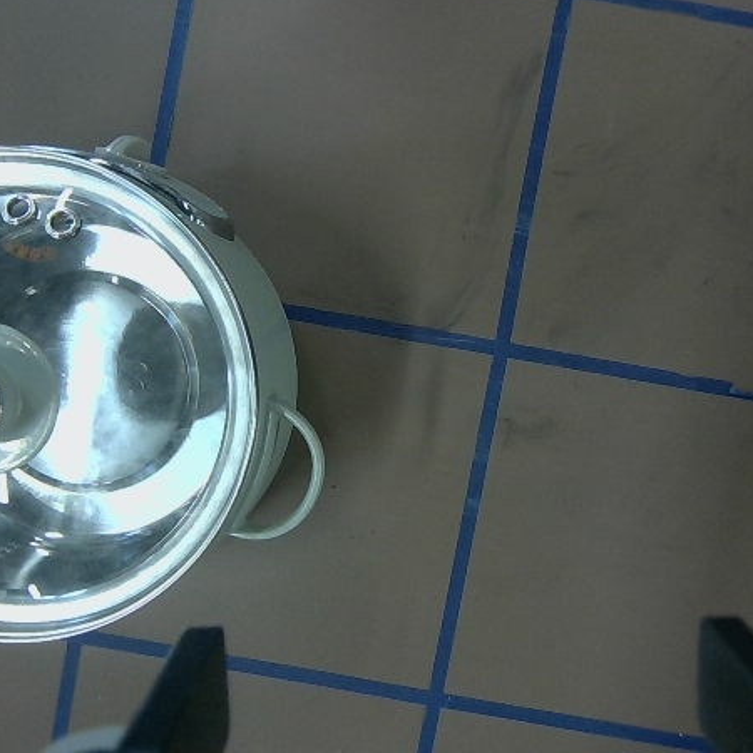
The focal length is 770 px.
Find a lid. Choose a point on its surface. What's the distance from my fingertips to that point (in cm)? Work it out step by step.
Where the fingertips would meet: pixel (457, 637), depth ~ 16.0 cm
Lid: pixel (57, 389), depth ~ 35.0 cm
Forward = object depth - fingertip depth = 35.0 - 16.0 = 19.0 cm
Right of the fingertips ~ -16.8 cm
Down from the fingertips ~ -4.1 cm
Distance = sqrt(forward**2 + right**2 + down**2) = sqrt(19.0**2 + (-16.8)**2 + (-4.1)**2) = 25.7 cm
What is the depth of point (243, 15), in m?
0.498
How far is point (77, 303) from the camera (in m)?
0.427
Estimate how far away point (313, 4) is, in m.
0.497
